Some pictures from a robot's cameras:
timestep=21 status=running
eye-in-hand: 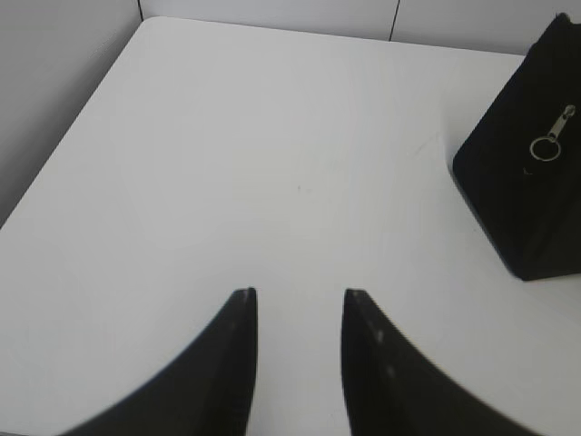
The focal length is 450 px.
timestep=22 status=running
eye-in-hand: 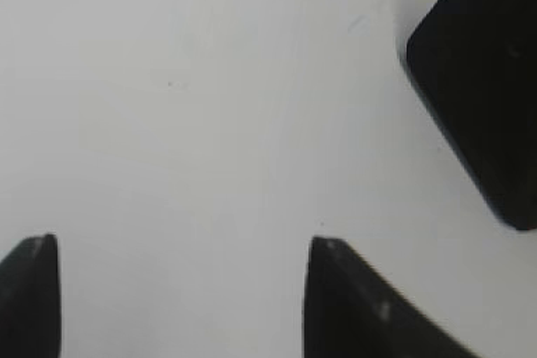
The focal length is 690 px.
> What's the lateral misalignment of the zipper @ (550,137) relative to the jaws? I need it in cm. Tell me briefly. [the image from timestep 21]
21.8 cm to the right, more or less.
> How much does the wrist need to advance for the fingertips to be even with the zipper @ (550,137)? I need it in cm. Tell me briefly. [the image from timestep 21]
Approximately 28.0 cm.
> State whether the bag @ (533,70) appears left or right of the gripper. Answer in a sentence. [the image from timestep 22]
I'd say right.
